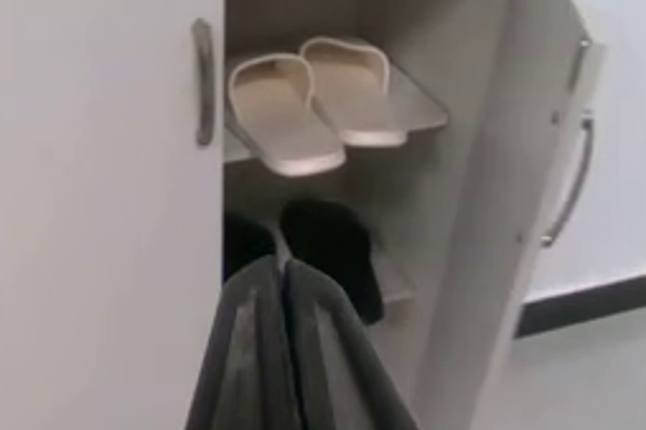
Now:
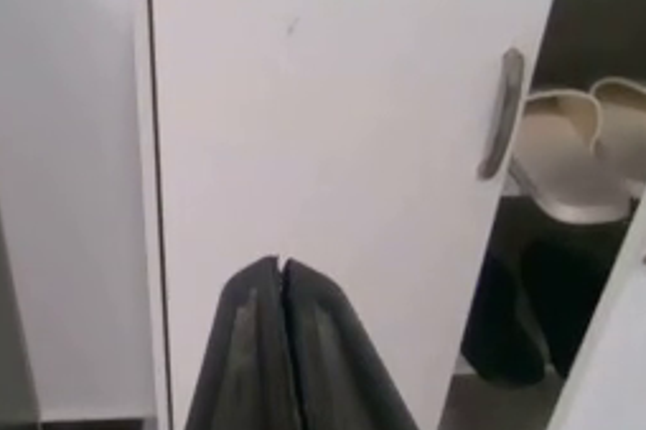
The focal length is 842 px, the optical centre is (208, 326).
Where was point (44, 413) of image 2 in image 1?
out of view
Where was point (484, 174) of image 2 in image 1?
[201, 142]
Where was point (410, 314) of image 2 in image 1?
[167, 287]
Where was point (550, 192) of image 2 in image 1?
[276, 151]
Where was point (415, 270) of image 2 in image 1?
[162, 244]
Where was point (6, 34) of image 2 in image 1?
out of view
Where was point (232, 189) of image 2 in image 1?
out of view
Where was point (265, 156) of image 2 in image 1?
out of view
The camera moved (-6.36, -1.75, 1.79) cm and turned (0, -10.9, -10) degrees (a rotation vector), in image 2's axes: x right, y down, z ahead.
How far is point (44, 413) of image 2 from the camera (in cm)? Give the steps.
In image 1: out of view, so can't triangulate
Depth by eye: about 125.4 cm
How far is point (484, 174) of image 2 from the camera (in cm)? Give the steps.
In image 1: (201, 142)
Lens distortion: small
Corrected for the turn = (201, 142) rotated by (0, 10.9, 10) degrees = (395, 154)
Shift in x = 395 - 484 = -89 px
Pixels from centre = 395 - 208 = 187 px
Depth = (focal length * move right - pixels from centre * move ahead) / shift = (842 * (-6.36) - 187 * 1.79) / (-89) = (-5355.12 - 334.73) / (-89) = -5689.85 / (-89) = 63.9 cm
